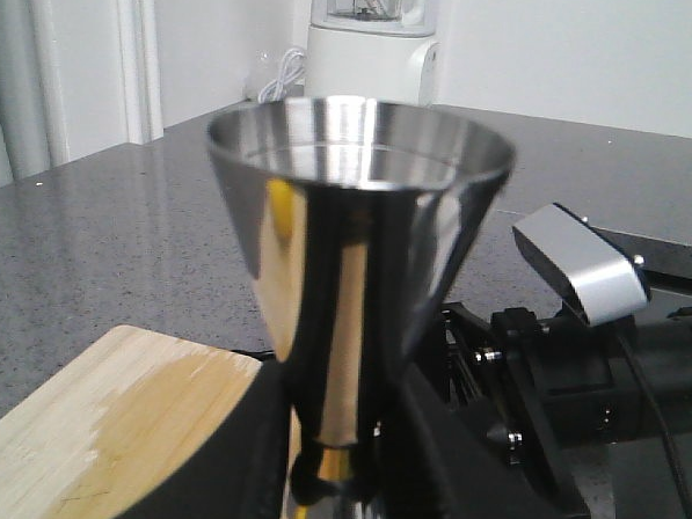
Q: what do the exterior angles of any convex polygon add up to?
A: 360 degrees
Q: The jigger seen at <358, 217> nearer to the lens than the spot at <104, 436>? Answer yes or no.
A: Yes.
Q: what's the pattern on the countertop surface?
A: fine speckles
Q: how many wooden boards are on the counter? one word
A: One
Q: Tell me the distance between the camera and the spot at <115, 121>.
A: 78.2 centimeters.
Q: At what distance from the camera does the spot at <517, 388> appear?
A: 25.9 centimeters.
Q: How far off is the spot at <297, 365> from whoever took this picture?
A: 9.1 centimeters.
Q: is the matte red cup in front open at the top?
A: It's open at the top, but it's shiny silver metal, not matte red.
